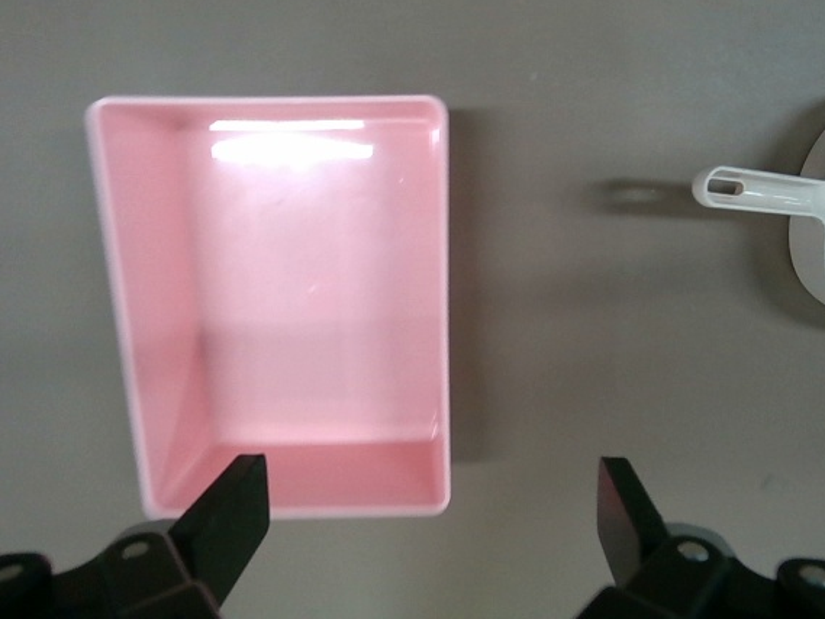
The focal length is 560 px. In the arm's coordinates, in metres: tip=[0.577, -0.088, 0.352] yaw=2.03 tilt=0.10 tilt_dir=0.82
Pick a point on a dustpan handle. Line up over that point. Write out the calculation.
Dustpan handle: pixel (761, 193)
Going straight down, the gripper lands at: (442, 299)
Error right in the picture ≈ 0.250 m
Error up in the picture ≈ 0.072 m
Picture right, in the arm's axes = (cos(yaw), sin(yaw)) = (cos(2.03), sin(2.03)) = (-0.443, 0.896)
Picture up, in the arm's axes = (-sin(yaw), cos(yaw)) = (-0.896, -0.443)
Move = error right × picture right + error up × picture up = 0.250 × (-0.443, 0.896) + 0.072 × (-0.896, -0.443) = (-0.175, 0.192) m
Target = tip + move = (0.577, -0.088) + (-0.175, 0.192) = (0.402, 0.104) m
Length of the move = √((-0.175)² + 0.192²) = 0.260 m
Lined up already (within 0.02 m)? 0.260 ≥ 0.02, so no
